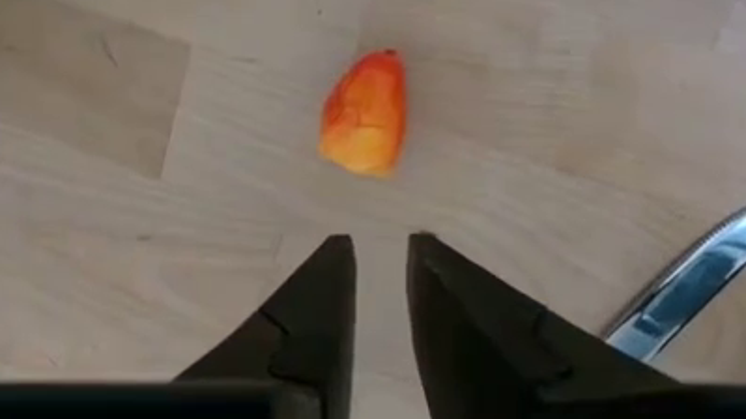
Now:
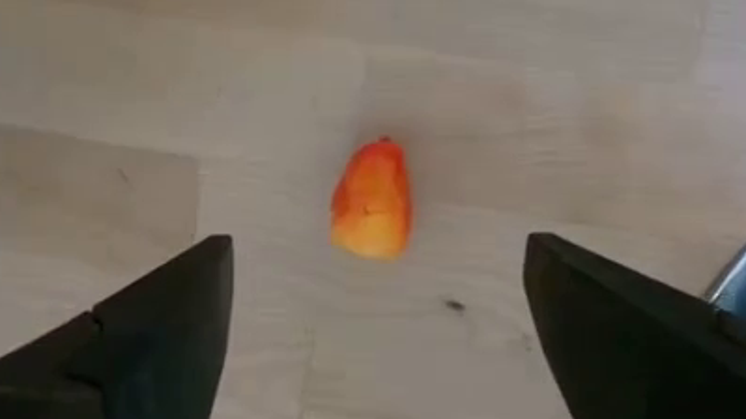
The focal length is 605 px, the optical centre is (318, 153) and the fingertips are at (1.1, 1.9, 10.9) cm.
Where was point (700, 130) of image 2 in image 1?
[710, 97]
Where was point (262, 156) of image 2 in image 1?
[257, 51]
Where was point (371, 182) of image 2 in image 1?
[367, 95]
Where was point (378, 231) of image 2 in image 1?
[368, 146]
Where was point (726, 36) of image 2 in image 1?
out of view
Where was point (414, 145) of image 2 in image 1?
[417, 64]
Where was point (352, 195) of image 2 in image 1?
[346, 105]
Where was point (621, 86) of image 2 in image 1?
[641, 39]
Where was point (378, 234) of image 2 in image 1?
[367, 150]
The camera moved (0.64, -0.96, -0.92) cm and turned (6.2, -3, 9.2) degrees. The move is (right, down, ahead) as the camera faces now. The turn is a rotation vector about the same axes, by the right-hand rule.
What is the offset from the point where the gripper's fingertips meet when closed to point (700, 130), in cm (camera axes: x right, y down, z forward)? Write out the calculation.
In image 1: (710, 97)
Lens distortion: small
With the camera's turn undone = (710, 97) rotated by (-6.2, 3, -9.2) degrees = (743, 95)
Parallax in x = 743 − 700 = 43 px
Pixels from centre = 743 − 318 = 425 px
Depth = (focal length × move right − pixels from centre × move ahead) / parallax = (605 × 0.64 − 425 × (-0.92)) / 43 = (387.2 − (-391)) / 43 = 778.2 / 43 = 18.1 cm
Right of the camera = (x − centre x) × depth / focal length = (700 − 318) × 18.1 / 605 = 11.4 cm
Down from the camera = (y − centre y) × depth / focal length = (130 − 153) × 18.1 / 605 = -0.7 cm
From the fingertips = (right, down, depth) − fingertips = (11.4, -0.7, 18.1) − (1.1, 1.9, 10.9) = (10.3, -2.6, 7.2) cm
Would closing now pinch that exact spot? no
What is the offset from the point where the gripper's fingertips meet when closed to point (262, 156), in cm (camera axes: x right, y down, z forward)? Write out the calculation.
In image 1: (257, 51)
Lens distortion: small
With the camera's turn undone = (257, 51) rotated by (-6.2, 3, -9.2) degrees = (279, 126)
Parallax in y = 126 − 156 = -30 px
Pixels from centre = 126 − 153 = -27 px
Depth = (focal length × move down − pixels from centre × move ahead) / parallax = (605 × (-0.96) − (-27) × (-0.92)) / (-30) = (-580.8 − 24.84) / (-30) = -605.64 / (-30) = 20.2 cm
Right of the camera = (x − centre x) × depth / focal length = (262 − 318) × 20.2 / 605 = -1.9 cm
Down from the camera = (y − centre y) × depth / focal length = (156 − 153) × 20.2 / 605 = 0.1 cm
From the fingertips = (right, down, depth) − fingertips = (-1.9, 0.1, 20.2) − (1.1, 1.9, 10.9) = (-3.0, -1.8, 9.3) cm
Would closing now pinch that exact spot? no
